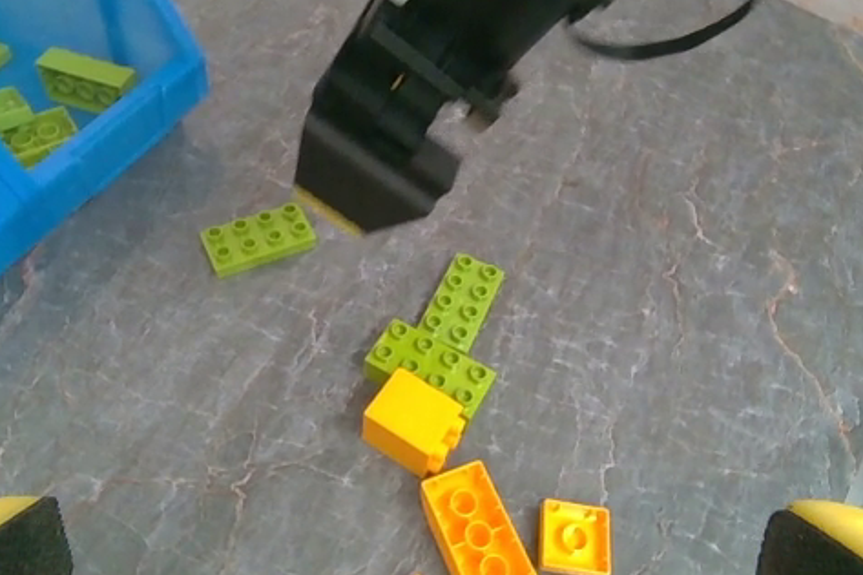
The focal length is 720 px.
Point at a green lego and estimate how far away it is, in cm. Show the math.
Location: (464, 296)
Opposite edges: (437, 288), (487, 313)
Apparent span = √((487 − 437)² + (313 − 288)²) = 56 px
Physical span ≈ 3.3 cm
Depth = focal length × physical span / apparent span = 720 × 3.3 / 56 = 42.4 cm
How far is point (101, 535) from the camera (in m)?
0.332
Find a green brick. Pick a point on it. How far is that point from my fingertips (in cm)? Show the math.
Where the fingertips would meet: at (414, 532), depth ≈ 9.4 cm
Green brick: at (261, 238), depth ≈ 43.5 cm
Forward = object depth − fingertip depth = 43.5 − 9.4 = 34.1 cm
Right of the fingertips ≈ -8.8 cm
Down from the fingertips ≈ -5.2 cm
Straight-line distance = √(forward² + right² + down²) = √(34.1² + (-8.8)² + (-5.2)²) = 35.6 cm
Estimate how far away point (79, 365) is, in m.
0.383
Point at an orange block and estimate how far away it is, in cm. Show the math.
Location: (493, 574)
Opposite edges: (444, 554), (509, 522)
Apparent span = √((509 − 444)² + (554 − 522)²) = 72 px
Physical span ≈ 3.4 cm
Depth = focal length × physical span / apparent span = 720 × 3.4 / 72 = 34.0 cm
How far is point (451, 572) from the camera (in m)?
0.326
